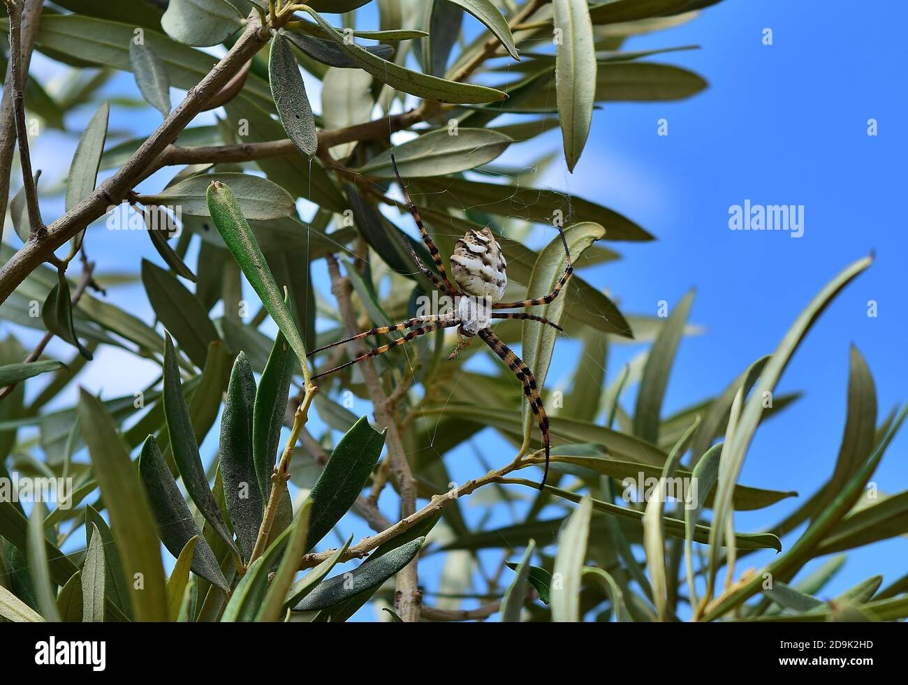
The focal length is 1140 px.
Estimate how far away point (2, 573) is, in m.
0.224
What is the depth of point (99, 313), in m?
0.334
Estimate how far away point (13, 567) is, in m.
0.228
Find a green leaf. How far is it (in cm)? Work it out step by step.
Location: (668, 524)
Endpoints: (520, 482), (779, 548)
Size in pixels = √((779 - 520)² + (548 - 482)²) = 267 px
Actual size ≈ 5.5 cm
Depth = focal length · actual size / size in pixels = 1140 · 5.5 / 267 = 23.5 cm
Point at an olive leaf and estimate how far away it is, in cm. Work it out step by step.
Location: (291, 98)
Endpoints: (279, 33), (304, 154)
Size in pixels = √((304 - 279)² + (154 - 33)²) = 124 px
Actual size ≈ 2.5 cm
Depth = focal length · actual size / size in pixels = 1140 · 2.5 / 124 = 23.0 cm
